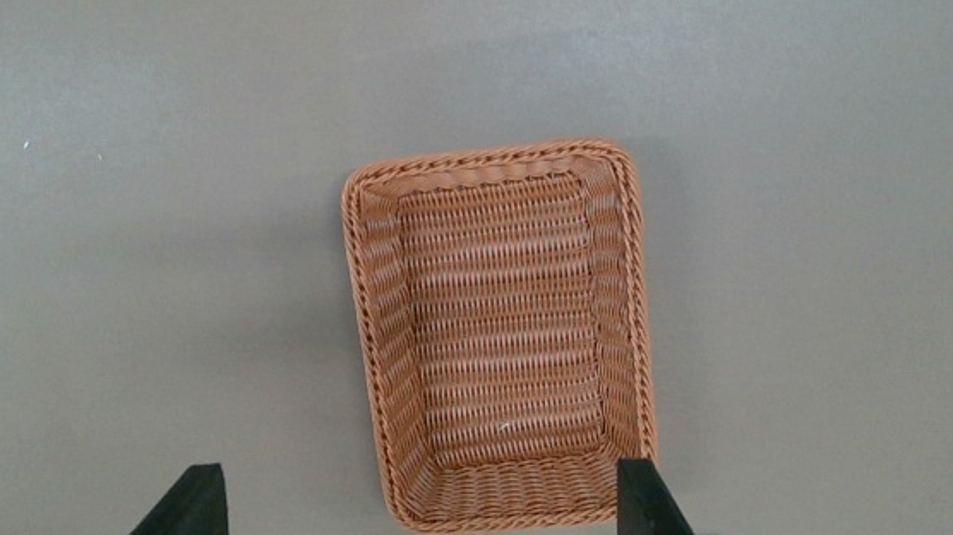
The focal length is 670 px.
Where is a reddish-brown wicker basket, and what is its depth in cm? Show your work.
Location: (499, 278)
Edges: (485, 151), (527, 526)
Size in the image = √((527 - 485)² + (526 - 151)²) = 377 px
True size ≈ 33.5 cm
Distance = focal length · true size / size in the image = 670 · 33.5 / 377 = 59.5 cm
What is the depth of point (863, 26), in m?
0.55
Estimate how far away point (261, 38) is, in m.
0.59
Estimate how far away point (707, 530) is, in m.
0.64
